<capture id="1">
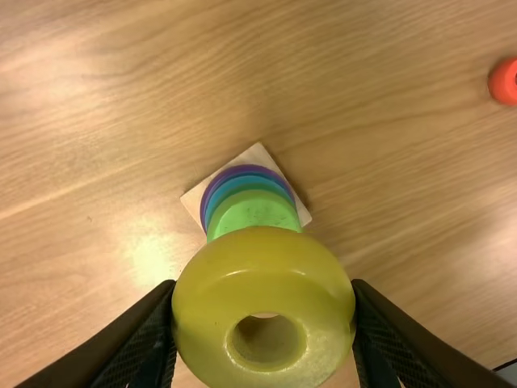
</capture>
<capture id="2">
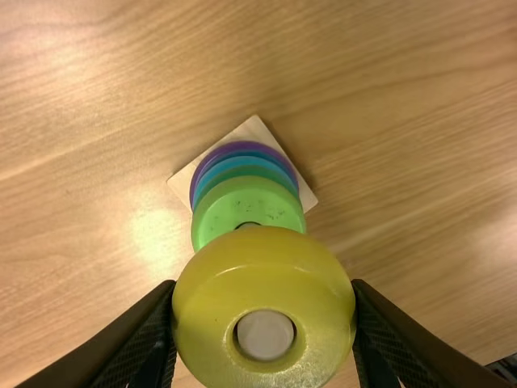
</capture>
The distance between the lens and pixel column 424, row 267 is 0.290 m.
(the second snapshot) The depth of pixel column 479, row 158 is 0.273 m.
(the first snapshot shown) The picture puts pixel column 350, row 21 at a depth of 0.280 m.
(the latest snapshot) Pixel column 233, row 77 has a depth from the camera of 0.239 m.
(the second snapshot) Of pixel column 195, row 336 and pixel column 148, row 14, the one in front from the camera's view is pixel column 195, row 336.
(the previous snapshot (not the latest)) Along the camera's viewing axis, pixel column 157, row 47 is 0.264 m out.
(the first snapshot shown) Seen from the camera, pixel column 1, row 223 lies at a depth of 0.269 m.
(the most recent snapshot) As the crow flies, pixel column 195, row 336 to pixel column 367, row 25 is 0.251 m.
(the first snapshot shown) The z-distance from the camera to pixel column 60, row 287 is 0.281 m.
